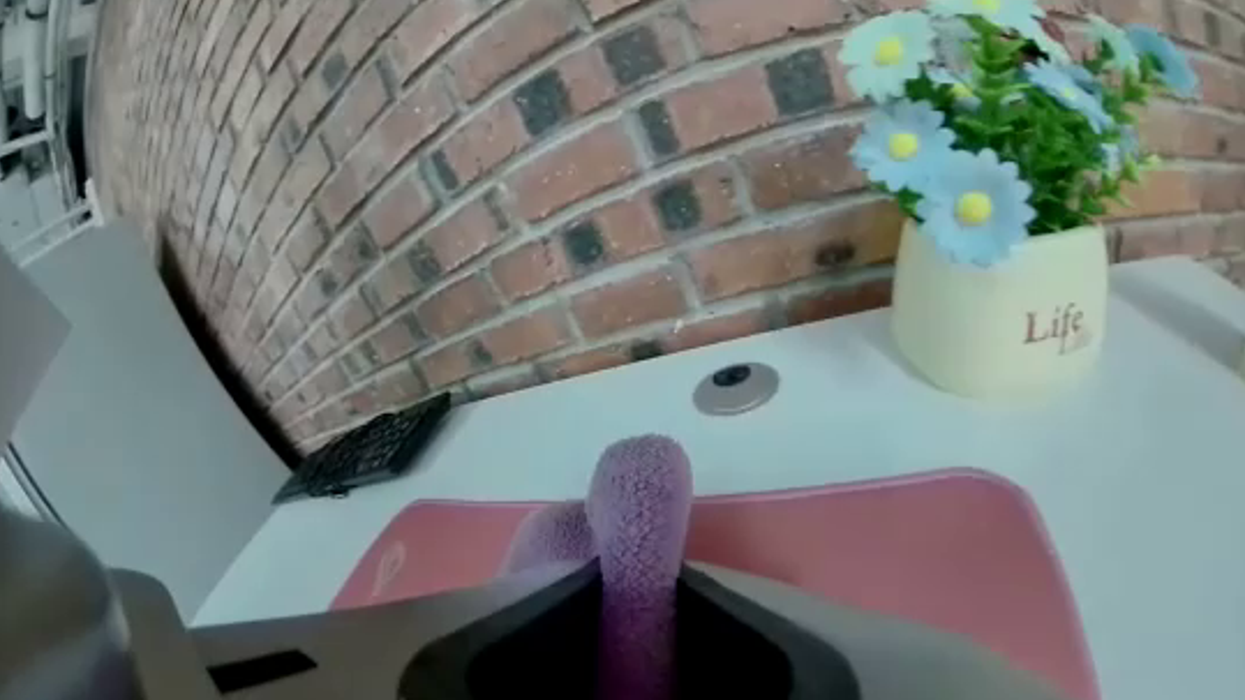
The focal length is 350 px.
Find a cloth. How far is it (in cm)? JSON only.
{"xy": [636, 544], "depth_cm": 9.2}
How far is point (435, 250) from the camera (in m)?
0.311
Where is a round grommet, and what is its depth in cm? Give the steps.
Pixel: (735, 391)
Endpoints: (696, 389), (777, 389)
Apparent size = 777 − 696 = 81 px
Actual size ≈ 5.5 cm
Distance from the camera = focal length × actual size ÷ apparent size = 350 × 5.5 ÷ 81 = 23.8 cm
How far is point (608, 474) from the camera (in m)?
0.103
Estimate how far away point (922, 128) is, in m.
0.082
